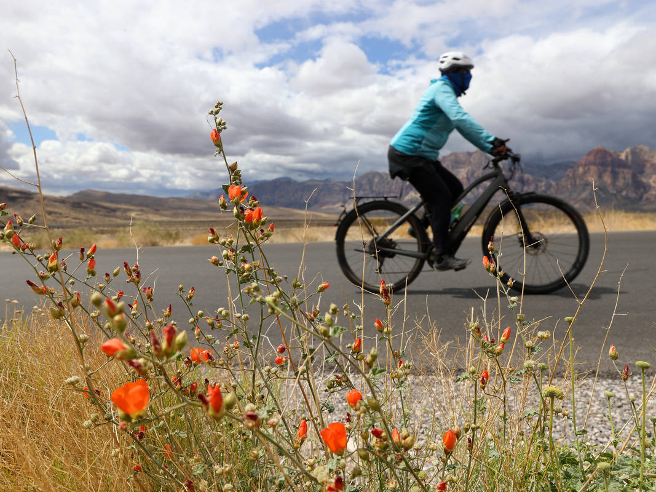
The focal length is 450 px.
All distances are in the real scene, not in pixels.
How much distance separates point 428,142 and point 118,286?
14.3ft

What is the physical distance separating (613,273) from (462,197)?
9.46ft

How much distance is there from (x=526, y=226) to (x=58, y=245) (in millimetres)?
4517

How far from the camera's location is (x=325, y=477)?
0.77 m

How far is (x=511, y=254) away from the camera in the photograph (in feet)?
20.9

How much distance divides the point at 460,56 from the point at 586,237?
231cm

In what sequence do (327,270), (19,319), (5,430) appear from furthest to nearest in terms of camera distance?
(327,270), (19,319), (5,430)

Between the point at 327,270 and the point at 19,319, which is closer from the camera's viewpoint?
the point at 19,319

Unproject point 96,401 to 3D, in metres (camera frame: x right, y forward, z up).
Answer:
(-0.58, 1.13, -0.39)

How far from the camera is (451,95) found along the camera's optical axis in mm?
4574

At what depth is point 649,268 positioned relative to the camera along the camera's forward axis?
20.7ft

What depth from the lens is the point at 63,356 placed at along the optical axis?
6.94 feet

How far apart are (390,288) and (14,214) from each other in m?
1.21

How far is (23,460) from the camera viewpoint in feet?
4.28

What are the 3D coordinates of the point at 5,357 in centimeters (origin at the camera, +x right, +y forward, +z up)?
(-164, 232, -57)

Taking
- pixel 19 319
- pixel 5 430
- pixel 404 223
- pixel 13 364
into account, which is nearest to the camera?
pixel 5 430

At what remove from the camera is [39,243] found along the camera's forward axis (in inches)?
611

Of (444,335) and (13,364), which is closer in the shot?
(13,364)

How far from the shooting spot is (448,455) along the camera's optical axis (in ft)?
3.19

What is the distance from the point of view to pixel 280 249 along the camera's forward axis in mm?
11081

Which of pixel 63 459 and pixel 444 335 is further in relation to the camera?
pixel 444 335

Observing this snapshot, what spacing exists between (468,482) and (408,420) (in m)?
0.39

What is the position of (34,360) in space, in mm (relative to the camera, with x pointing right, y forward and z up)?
(-1362, 2112, -532)
